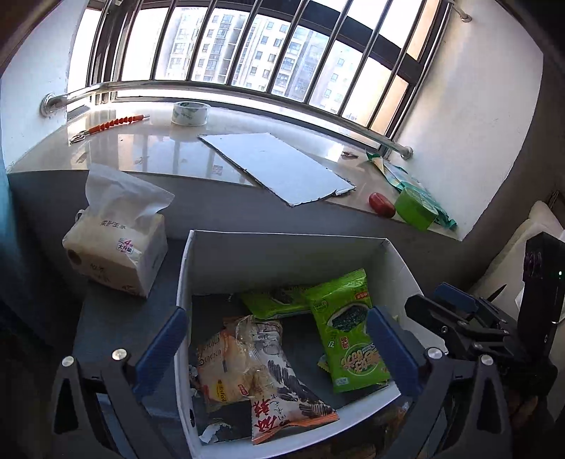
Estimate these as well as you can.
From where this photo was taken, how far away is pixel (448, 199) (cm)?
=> ~56 cm
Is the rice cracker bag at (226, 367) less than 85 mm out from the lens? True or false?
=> false
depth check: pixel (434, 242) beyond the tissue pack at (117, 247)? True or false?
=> true
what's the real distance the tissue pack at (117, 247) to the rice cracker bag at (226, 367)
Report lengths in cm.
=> ~18 cm
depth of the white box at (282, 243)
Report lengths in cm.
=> ~24 cm
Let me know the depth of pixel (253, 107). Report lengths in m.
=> ~0.65 m
